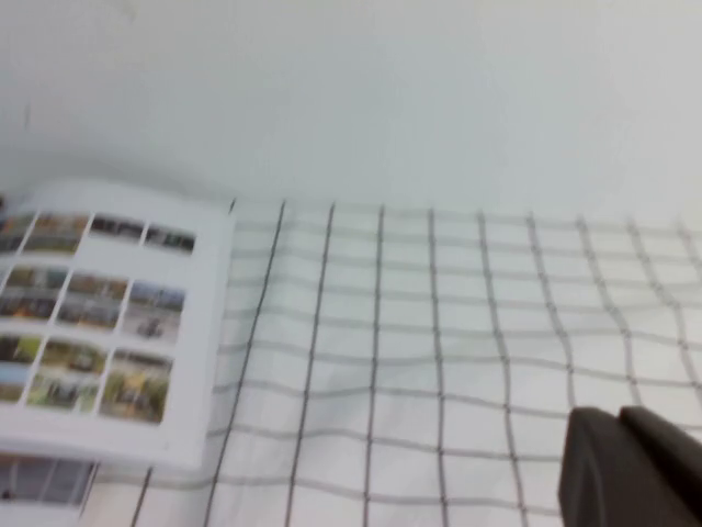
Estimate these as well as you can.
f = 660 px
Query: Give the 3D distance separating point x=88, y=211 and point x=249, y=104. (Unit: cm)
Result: 17.2 centimeters
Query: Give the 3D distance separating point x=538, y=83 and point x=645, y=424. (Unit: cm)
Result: 51.8 centimeters
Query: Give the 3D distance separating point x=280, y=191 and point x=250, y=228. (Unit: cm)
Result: 6.2 centimeters
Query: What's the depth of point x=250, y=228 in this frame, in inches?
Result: 24.8 inches
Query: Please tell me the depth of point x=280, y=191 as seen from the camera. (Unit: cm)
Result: 67.0 centimeters
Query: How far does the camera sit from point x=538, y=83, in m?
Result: 0.575 meters
